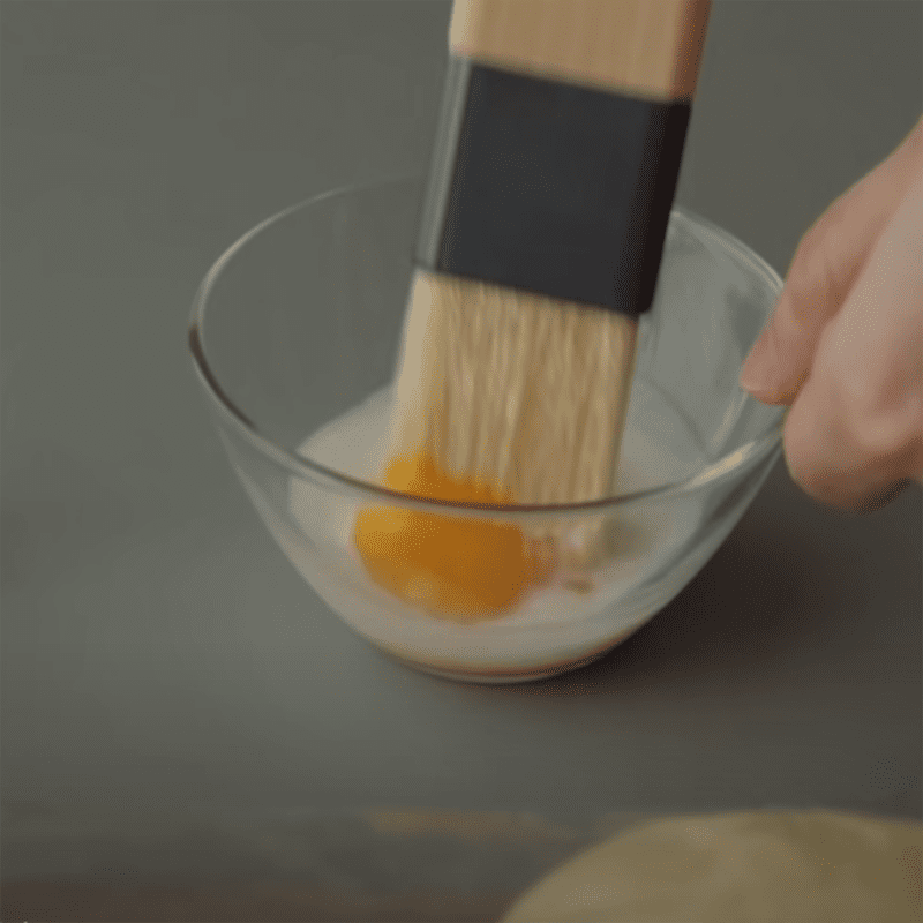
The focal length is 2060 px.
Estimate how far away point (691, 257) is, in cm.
41.8
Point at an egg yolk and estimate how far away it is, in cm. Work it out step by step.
Pixel: (447, 547)
Edge pixels: (368, 508), (543, 582)
Apparent size = √((543 − 368)² + (582 − 508)²) = 190 px
True size ≈ 3.3 cm
Distance from the camera = focal length × true size ÷ apparent size = 2060 × 3.3 ÷ 190 = 35.8 cm
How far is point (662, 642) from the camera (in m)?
0.384
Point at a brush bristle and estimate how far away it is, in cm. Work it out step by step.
Pixel: (516, 392)
Edge pixels: (410, 302), (613, 473)
Apparent size = √((613 − 410)² + (473 − 302)²) = 265 px
True size ≈ 4.6 cm
Distance from the camera = focal length × true size ÷ apparent size = 2060 × 4.6 ÷ 265 = 35.8 cm
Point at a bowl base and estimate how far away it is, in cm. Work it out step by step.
Pixel: (504, 674)
Edge pixels: (377, 648), (633, 632)
Apparent size = √((633 − 377)² + (648 − 632)²) = 256 px
True size ≈ 4.7 cm
Distance from the camera = focal length × true size ÷ apparent size = 2060 × 4.7 ÷ 256 = 37.8 cm
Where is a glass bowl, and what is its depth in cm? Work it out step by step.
Pixel: (337, 395)
Edge pixels: (194, 358), (752, 496)
Apparent size = √((752 − 194)² + (496 − 358)²) = 575 px
True size ≈ 11.3 cm
Distance from the camera = focal length × true size ÷ apparent size = 2060 × 11.3 ÷ 575 = 40.5 cm
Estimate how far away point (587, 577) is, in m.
0.357
